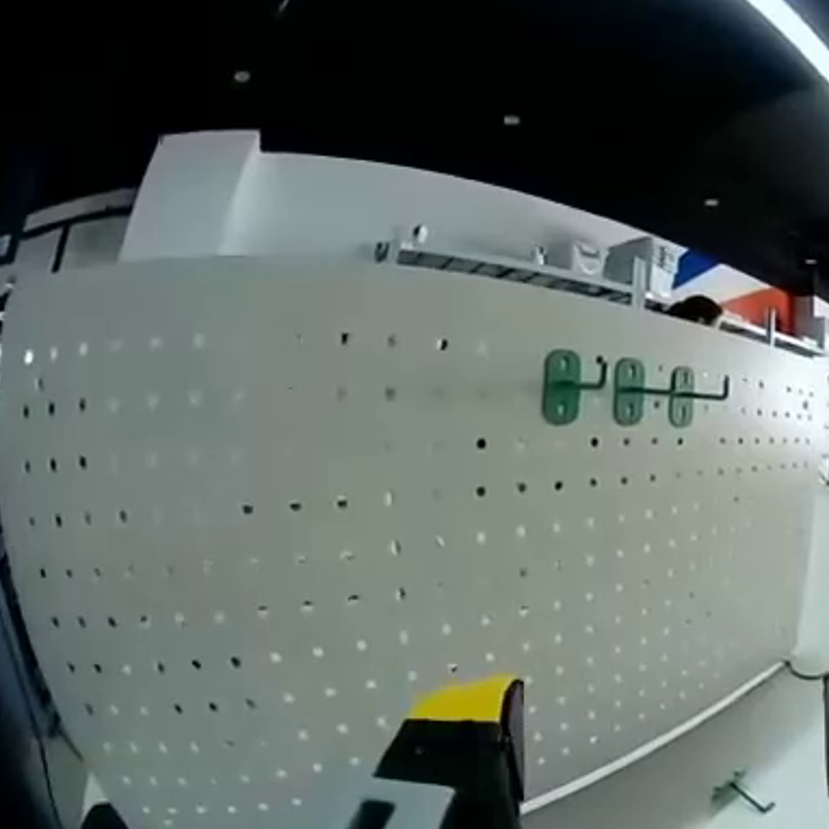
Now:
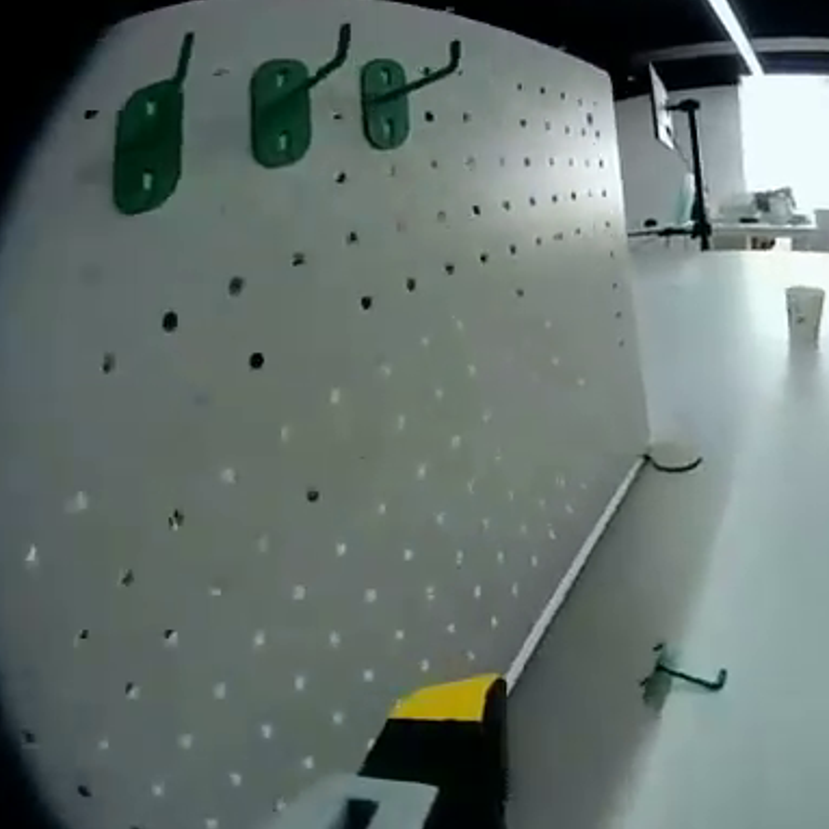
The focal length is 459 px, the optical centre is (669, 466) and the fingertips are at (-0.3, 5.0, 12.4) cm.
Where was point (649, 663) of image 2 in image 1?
[727, 779]
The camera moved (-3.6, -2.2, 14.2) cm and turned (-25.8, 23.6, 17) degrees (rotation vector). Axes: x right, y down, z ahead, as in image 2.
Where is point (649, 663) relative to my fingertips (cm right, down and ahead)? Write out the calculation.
Same point in image 1: (727, 779)
Lens distortion: too large to triangulate
Estimated depth ≈ 26.4 cm
Right of the camera ≈ -1.2 cm
Down from the camera ≈ 12.1 cm
Offset = (right, down, depth) - fingertips = (-1.2, 12.1, 26.4) - (-0.3, 5.0, 12.4) = (-0.9, 7.1, 14.0) cm
Is that point where the fingertips would close? no
